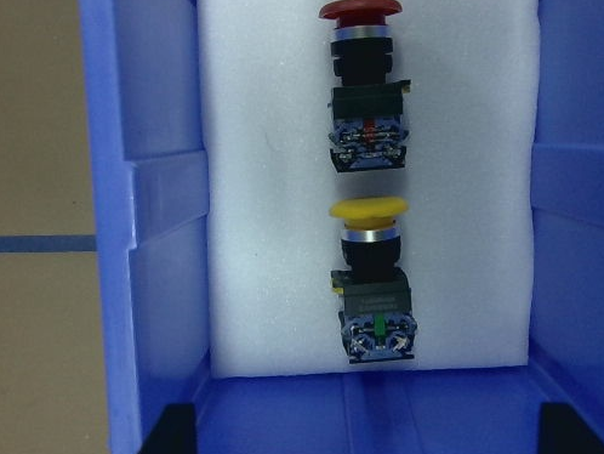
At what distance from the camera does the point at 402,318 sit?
268 millimetres

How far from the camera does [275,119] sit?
0.29 m

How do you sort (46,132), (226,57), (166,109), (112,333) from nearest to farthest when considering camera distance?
(112,333) → (166,109) → (226,57) → (46,132)

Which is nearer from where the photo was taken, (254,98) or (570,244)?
(570,244)

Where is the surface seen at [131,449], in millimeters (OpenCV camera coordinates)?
(-59, 78, 201)

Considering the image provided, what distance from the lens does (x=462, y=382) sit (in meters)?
0.29

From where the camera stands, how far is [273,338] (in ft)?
1.00

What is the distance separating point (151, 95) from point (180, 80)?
0.04 m

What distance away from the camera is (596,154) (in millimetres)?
218

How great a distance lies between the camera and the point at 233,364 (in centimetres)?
30.6

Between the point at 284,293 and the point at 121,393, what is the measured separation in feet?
0.39

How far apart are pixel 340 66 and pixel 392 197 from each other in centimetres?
6.9

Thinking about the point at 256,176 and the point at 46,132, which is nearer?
the point at 256,176

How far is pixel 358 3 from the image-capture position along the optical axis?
0.808 ft

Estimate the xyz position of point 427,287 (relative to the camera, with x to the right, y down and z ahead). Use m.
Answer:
(0.067, 0.032, 0.297)

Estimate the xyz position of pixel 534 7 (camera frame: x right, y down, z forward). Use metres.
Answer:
(0.115, -0.108, 0.270)

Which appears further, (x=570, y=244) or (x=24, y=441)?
(x=24, y=441)

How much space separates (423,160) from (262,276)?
10.4cm

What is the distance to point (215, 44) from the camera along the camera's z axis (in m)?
0.28

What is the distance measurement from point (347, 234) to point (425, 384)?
3.59 inches

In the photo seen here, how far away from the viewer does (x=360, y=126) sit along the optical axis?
0.26 m

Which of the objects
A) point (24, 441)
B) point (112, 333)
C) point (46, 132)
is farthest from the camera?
point (24, 441)

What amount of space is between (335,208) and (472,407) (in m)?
0.12
